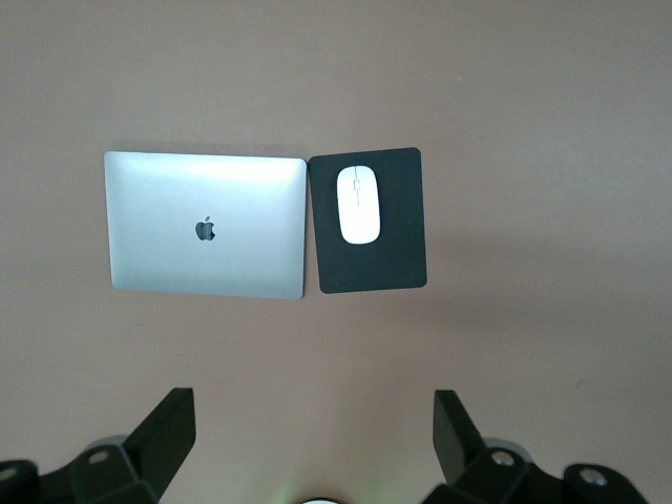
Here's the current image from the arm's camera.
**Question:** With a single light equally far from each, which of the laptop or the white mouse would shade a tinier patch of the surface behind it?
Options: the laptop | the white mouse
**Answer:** the white mouse

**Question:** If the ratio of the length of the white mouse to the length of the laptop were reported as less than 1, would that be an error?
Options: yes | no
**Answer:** no

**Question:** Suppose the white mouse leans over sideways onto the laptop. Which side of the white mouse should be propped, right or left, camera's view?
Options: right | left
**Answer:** left

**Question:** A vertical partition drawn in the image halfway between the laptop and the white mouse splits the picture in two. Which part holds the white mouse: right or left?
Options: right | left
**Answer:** right

